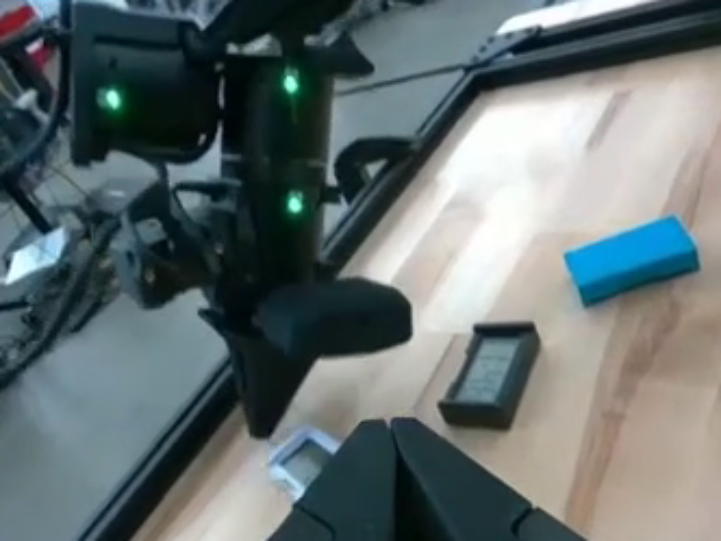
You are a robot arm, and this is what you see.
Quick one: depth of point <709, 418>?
about 11.8 in
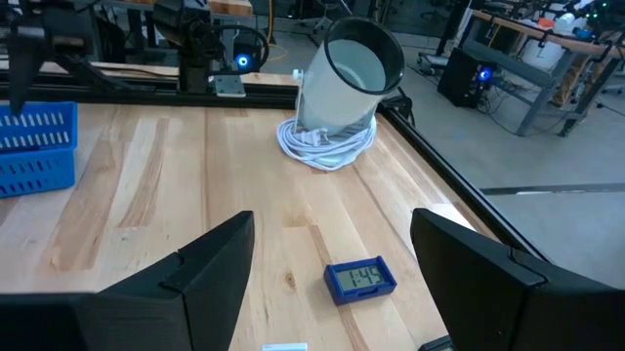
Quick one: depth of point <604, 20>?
about 100.8 in
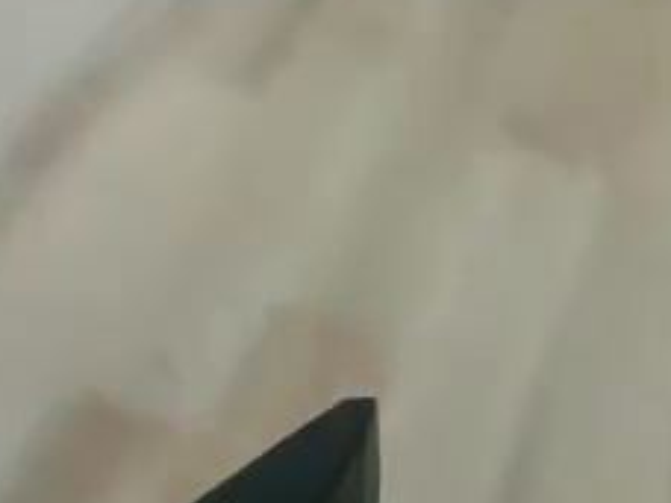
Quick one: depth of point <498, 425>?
about 10.8 in
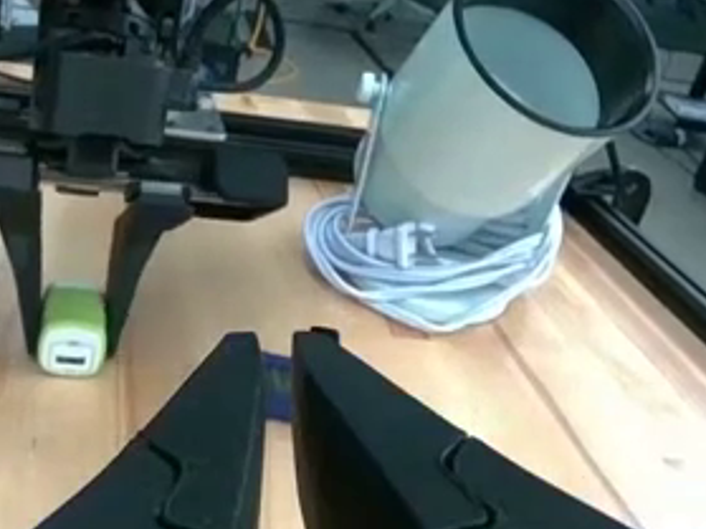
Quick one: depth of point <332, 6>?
about 166.9 in
